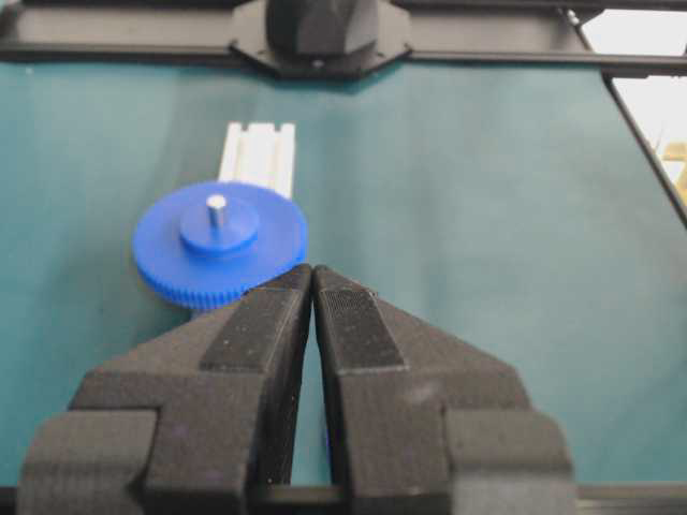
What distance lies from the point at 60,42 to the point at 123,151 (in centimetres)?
23.8

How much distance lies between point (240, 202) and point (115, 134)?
0.805 ft

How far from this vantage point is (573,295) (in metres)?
0.521

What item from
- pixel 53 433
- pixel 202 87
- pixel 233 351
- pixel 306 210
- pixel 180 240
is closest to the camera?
pixel 53 433

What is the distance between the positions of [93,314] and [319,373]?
0.175 metres

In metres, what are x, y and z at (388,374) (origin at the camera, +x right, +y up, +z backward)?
(0.008, -0.017, -0.095)

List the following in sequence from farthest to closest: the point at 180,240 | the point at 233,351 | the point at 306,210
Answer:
1. the point at 306,210
2. the point at 180,240
3. the point at 233,351

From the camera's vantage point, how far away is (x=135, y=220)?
57.2cm

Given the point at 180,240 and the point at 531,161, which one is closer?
the point at 180,240

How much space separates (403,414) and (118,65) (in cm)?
76.2

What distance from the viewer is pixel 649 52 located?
0.800 m

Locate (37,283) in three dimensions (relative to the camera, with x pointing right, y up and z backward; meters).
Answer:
(-0.225, -0.024, -0.522)

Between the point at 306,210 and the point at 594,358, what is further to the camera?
the point at 306,210

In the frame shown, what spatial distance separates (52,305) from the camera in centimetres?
50.8

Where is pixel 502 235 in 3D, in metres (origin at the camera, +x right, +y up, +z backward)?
(0.143, 0.015, -0.567)

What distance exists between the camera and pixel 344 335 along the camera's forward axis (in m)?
0.111

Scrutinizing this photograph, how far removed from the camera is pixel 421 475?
0.286ft

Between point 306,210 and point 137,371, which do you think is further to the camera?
point 306,210

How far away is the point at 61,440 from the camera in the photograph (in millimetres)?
79

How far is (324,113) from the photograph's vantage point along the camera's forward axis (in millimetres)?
699

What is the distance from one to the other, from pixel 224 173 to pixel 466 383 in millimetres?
525

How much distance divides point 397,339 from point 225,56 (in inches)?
27.98

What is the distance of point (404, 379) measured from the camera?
0.305 ft
